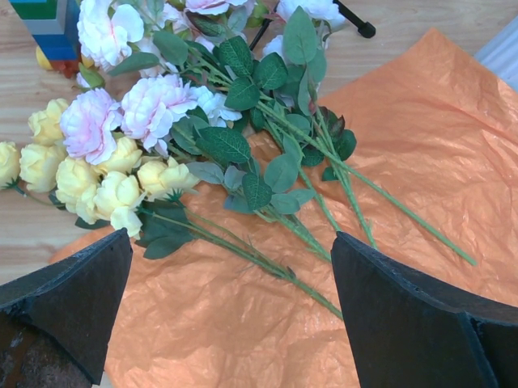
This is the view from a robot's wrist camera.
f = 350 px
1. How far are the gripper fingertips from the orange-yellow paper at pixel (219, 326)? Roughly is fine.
22 cm.
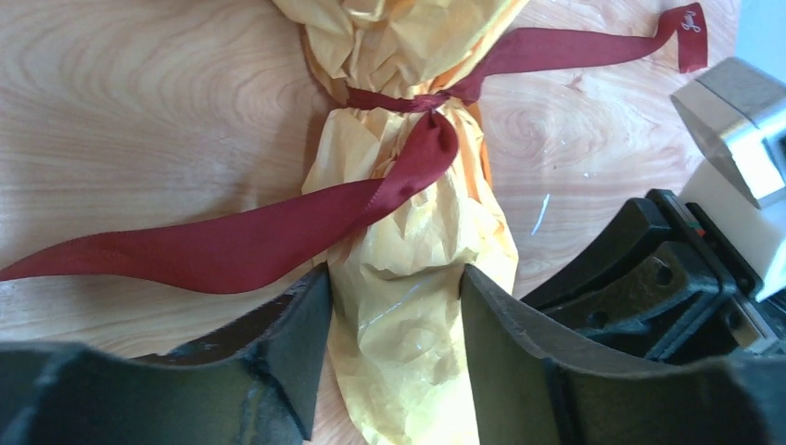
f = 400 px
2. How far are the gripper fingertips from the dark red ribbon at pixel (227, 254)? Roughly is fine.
6 cm.
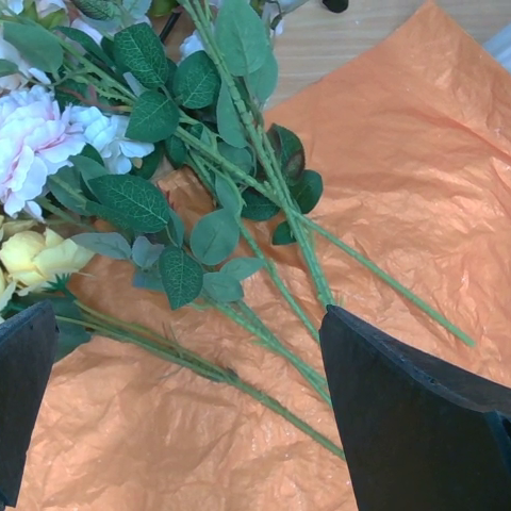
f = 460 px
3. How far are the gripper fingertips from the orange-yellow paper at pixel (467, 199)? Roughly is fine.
31 cm.
